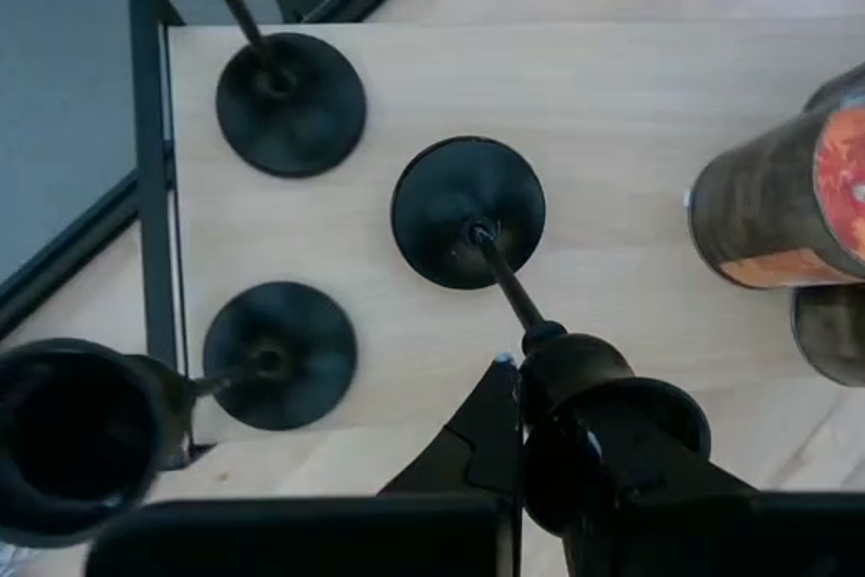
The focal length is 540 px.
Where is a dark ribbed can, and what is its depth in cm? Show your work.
Pixel: (845, 201)
Endpoints: (834, 103), (848, 281)
Size in the image = √((848 − 834)² + (281 − 103)²) = 179 px
Physical size ≈ 6.8 cm
Distance = focal length × physical size ÷ size in the image = 540 × 6.8 ÷ 179 = 20.5 cm
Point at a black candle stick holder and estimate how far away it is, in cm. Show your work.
Pixel: (290, 98)
Endpoints: (220, 79), (358, 77)
Size in the image = √((358 − 220)² + (79 − 77)²) = 138 px
Physical size ≈ 6.2 cm
Distance = focal length × physical size ÷ size in the image = 540 × 6.2 ÷ 138 = 24.3 cm
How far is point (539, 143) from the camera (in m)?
0.27
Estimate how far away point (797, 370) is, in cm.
28.3
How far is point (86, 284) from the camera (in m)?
0.38
